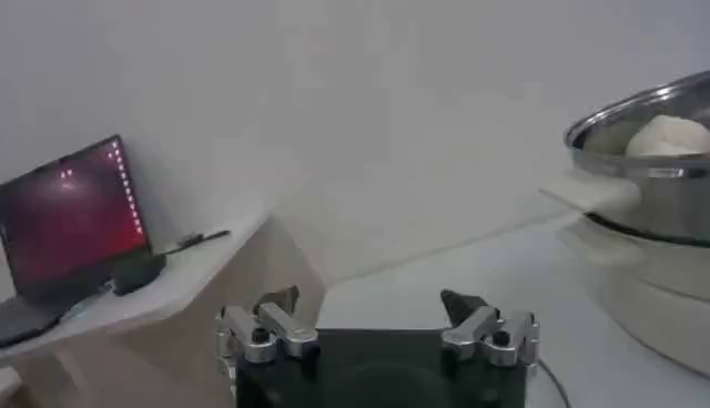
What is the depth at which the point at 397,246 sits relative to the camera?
763mm

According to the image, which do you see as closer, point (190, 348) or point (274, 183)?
point (274, 183)

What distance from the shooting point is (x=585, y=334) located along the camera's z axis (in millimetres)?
429

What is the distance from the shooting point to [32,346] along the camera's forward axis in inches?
19.31

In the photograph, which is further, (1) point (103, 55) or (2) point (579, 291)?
(1) point (103, 55)

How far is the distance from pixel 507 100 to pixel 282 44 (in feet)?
1.40

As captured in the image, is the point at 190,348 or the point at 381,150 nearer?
the point at 381,150

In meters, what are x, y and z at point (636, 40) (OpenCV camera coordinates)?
(0.478, -0.287, 0.620)

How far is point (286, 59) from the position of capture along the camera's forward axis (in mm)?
686

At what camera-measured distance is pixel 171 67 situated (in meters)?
0.72

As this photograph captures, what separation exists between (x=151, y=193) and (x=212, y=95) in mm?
260

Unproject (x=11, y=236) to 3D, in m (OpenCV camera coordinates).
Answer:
(-0.770, 0.063, 0.814)

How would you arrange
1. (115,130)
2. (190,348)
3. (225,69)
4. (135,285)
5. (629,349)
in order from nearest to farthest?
1. (629,349)
2. (135,285)
3. (225,69)
4. (115,130)
5. (190,348)

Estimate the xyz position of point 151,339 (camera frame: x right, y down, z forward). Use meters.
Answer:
(-0.500, 0.321, 0.889)

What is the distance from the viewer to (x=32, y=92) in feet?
2.52

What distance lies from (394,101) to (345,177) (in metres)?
0.17

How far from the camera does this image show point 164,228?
81.2 centimetres

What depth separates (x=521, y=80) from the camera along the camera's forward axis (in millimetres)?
654

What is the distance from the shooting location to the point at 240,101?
718 millimetres

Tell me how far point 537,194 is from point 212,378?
0.86 metres

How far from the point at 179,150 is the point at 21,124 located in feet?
1.19

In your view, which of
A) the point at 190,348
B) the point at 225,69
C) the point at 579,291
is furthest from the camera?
the point at 190,348

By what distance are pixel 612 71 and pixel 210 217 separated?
2.706 feet
